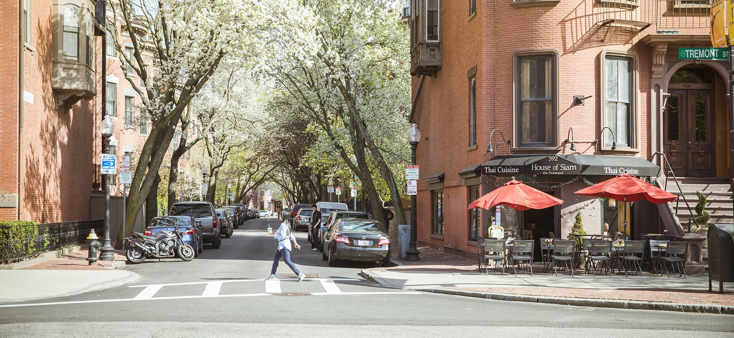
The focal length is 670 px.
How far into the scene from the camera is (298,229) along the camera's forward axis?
1826 inches

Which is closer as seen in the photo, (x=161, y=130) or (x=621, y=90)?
(x=621, y=90)

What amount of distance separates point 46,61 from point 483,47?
47.4 ft

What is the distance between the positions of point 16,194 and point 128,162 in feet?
11.0

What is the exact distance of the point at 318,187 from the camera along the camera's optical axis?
5603 cm

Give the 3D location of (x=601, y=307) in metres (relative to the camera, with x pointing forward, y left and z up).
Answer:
(11.87, -4.13, -2.44)

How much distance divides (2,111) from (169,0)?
684 centimetres

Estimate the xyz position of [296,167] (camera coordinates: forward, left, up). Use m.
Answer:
(55.56, 5.78, 0.14)

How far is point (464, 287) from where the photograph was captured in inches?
549

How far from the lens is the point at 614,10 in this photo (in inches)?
747

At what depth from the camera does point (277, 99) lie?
4303 cm

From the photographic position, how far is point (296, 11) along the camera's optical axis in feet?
70.3

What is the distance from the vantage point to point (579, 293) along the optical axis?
42.4 feet

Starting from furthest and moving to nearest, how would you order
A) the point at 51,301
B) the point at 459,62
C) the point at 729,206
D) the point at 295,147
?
the point at 295,147 → the point at 459,62 → the point at 729,206 → the point at 51,301

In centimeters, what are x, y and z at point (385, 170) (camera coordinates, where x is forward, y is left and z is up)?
(2731, -74, -7)

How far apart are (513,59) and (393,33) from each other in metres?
11.3

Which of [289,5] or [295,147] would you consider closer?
[289,5]

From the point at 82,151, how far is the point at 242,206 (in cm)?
4774

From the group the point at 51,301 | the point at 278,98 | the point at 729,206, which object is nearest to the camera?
the point at 51,301

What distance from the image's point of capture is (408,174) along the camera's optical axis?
21.0 meters

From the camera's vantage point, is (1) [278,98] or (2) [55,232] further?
(1) [278,98]

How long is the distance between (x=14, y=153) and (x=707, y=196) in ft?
66.5

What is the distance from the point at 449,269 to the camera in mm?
17969
